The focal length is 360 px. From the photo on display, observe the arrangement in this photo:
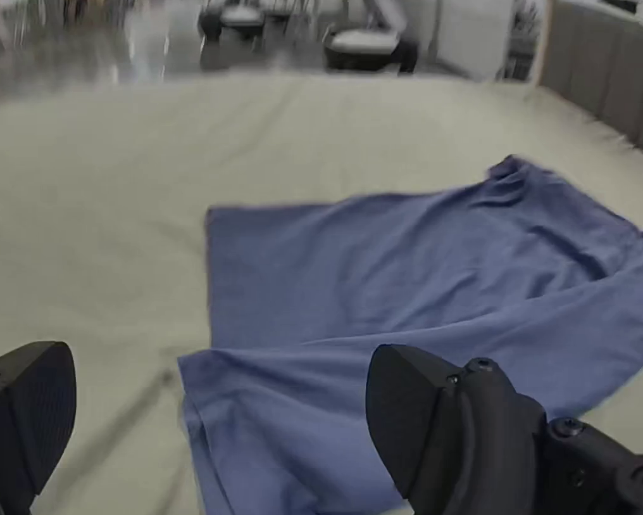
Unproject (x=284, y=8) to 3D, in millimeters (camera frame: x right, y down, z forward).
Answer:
(-331, -3358, 4103)

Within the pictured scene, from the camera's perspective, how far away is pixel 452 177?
1.797 feet

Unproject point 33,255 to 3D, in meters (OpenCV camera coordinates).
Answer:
(-0.315, 0.012, 0.312)

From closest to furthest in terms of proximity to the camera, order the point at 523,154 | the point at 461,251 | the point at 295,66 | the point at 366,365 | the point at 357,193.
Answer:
the point at 366,365 < the point at 461,251 < the point at 357,193 < the point at 523,154 < the point at 295,66

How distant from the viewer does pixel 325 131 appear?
63.3 centimetres

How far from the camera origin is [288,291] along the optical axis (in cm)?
33.5

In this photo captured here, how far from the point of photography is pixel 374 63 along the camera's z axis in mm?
2345

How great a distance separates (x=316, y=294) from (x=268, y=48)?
3665 mm

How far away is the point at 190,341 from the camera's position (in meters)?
0.284

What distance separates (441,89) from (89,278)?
102.1 cm

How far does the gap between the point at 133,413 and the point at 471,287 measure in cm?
32.6

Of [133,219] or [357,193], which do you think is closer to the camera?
[133,219]

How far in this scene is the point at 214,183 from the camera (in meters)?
0.462

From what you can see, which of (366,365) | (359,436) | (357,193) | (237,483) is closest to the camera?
(237,483)

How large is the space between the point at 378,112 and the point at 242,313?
59.4cm

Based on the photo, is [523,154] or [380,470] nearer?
[380,470]

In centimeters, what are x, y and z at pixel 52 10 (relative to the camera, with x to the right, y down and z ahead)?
(-479.3, -453.3, 417.9)

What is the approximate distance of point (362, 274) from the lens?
36.3 centimetres

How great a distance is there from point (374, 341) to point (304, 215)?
7.20 inches

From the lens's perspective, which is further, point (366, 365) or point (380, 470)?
point (366, 365)

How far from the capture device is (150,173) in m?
0.465

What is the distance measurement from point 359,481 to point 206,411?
11.8 centimetres

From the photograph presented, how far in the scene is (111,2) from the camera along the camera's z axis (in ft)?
15.701
